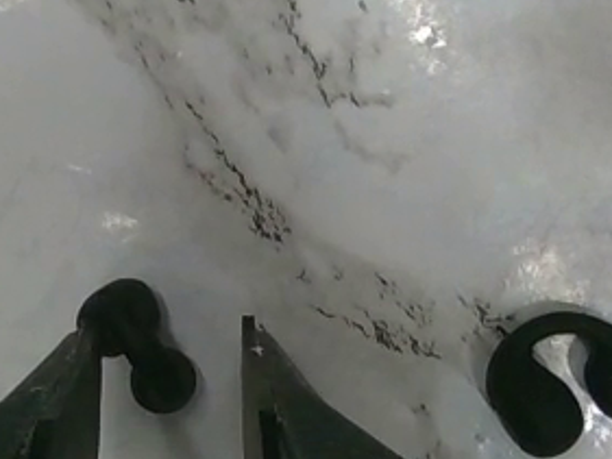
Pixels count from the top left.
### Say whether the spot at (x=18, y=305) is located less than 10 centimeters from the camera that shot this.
No.

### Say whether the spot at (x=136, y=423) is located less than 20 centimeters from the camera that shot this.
Yes.

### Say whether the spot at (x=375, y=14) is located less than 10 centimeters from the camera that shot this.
No.

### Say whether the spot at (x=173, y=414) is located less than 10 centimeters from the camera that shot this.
No.

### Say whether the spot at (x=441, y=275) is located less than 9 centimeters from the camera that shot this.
No.

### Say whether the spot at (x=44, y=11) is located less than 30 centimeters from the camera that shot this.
Yes.

